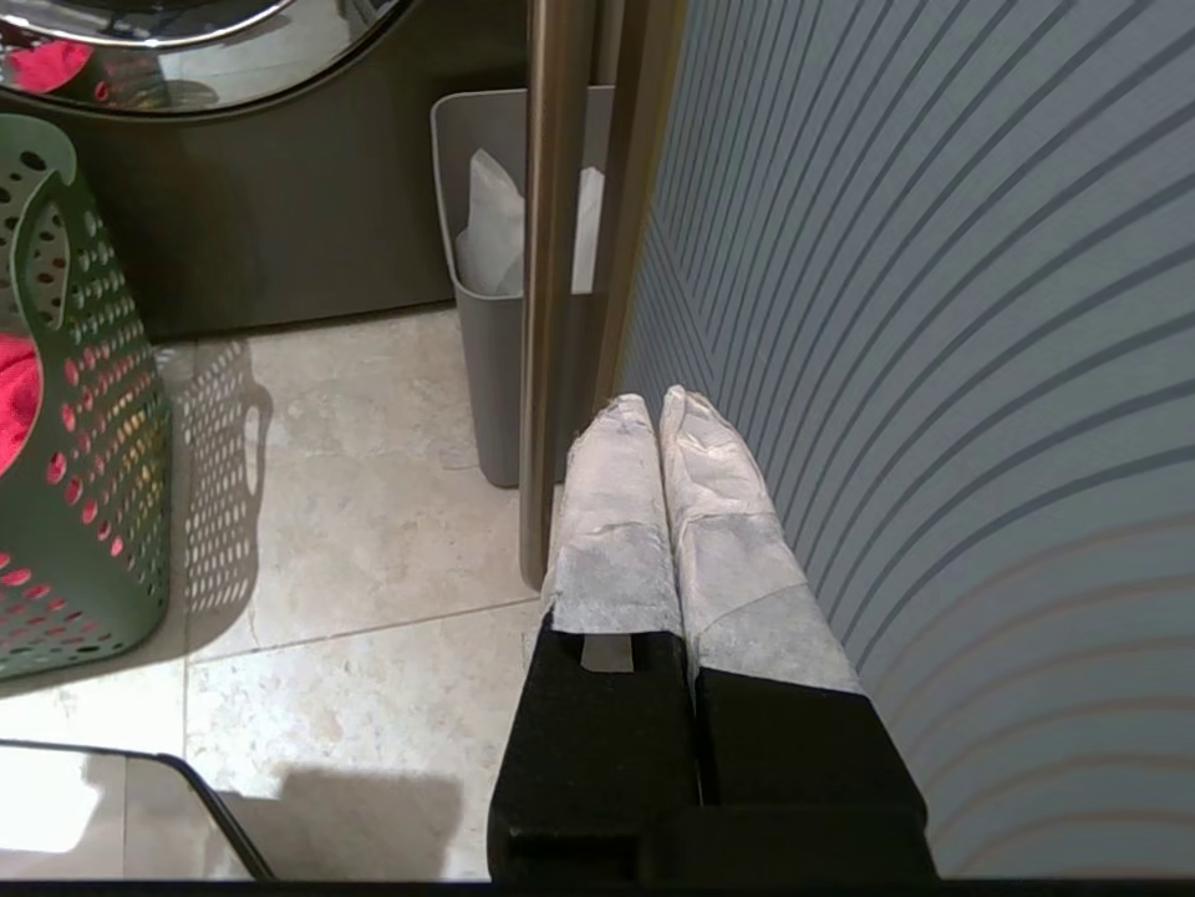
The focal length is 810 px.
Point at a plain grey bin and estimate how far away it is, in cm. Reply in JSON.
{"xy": [478, 120], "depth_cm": 72.8}
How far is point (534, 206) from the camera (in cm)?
36.7
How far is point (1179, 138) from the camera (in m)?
0.15
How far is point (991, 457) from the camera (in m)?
0.21
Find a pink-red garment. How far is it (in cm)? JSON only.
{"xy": [46, 66], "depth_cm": 63.3}
